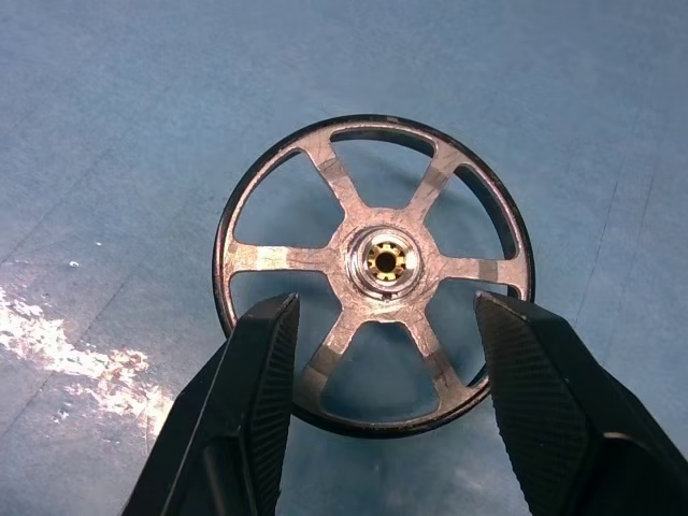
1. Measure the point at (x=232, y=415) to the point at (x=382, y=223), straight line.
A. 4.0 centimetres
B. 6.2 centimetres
B. 6.2 centimetres
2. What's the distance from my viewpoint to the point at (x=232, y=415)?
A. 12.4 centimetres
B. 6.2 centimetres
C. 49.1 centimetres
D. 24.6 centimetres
B. 6.2 centimetres
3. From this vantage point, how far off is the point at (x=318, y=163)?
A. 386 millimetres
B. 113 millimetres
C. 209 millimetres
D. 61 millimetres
B. 113 millimetres
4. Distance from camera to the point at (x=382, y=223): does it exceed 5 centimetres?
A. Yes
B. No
A. Yes
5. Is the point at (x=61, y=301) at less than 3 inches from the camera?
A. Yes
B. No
B. No
